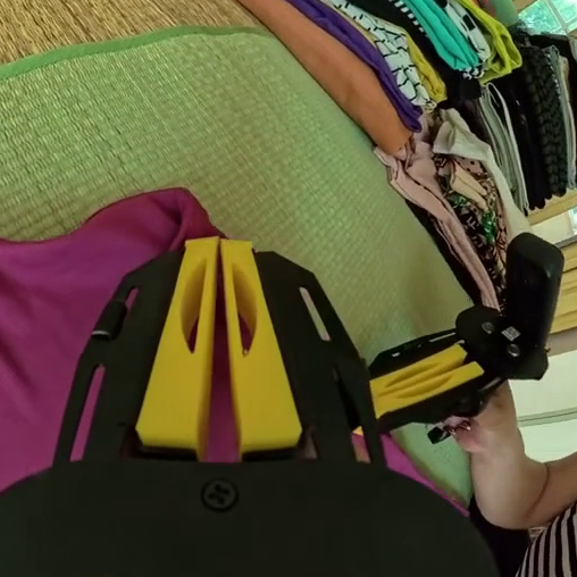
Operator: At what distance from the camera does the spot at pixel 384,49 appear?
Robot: I'd say 376 millimeters.
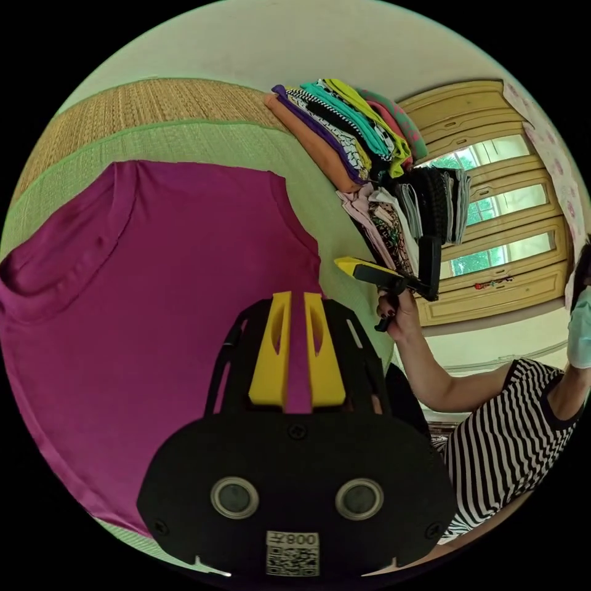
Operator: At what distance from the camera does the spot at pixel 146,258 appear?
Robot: I'd say 159 millimeters.
